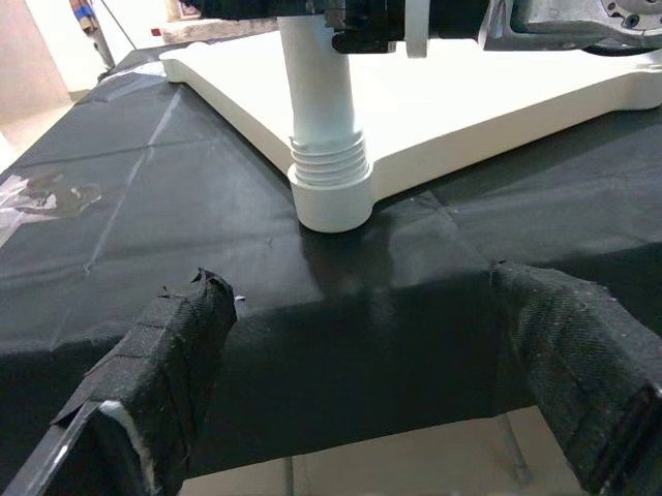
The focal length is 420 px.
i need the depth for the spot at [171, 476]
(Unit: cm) 7.2
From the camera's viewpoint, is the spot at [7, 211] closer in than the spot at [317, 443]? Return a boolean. false
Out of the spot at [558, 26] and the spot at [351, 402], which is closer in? spot at [558, 26]
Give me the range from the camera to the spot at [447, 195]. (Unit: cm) 30.2
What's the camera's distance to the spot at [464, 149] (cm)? 31.4
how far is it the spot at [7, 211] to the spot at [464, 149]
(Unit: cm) 37.5
